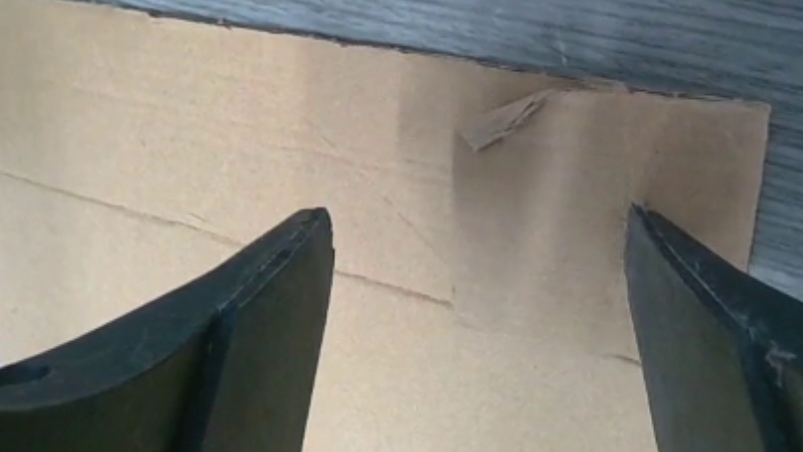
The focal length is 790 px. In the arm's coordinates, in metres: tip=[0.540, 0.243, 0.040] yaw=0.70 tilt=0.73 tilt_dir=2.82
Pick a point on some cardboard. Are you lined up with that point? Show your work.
Cardboard: pixel (208, 128)
Going straight down, the gripper lands at: (511, 188)
Offset right in the image ≈ -0.085 m
Offset up in the image ≈ 0.003 m
Image right, in the arm's axes = (cos(yaw), sin(yaw)) = (cos(0.70), sin(0.70)) = (0.765, 0.644)
Image up, in the arm's axes = (-sin(yaw), cos(yaw)) = (-0.644, 0.765)
Move = offset right · image right + offset up · image up = -0.085 · (0.765, 0.644) + 0.003 · (-0.644, 0.765) = (-0.067, -0.052) m
New position = tip + move = (0.540, 0.243) + (-0.067, -0.052) = (0.473, 0.191) m
Distance to move = √((-0.067)² + (-0.052)²) = 0.085 m
Lined up (within 0.02 m)? 0.085 ≥ 0.02, so no
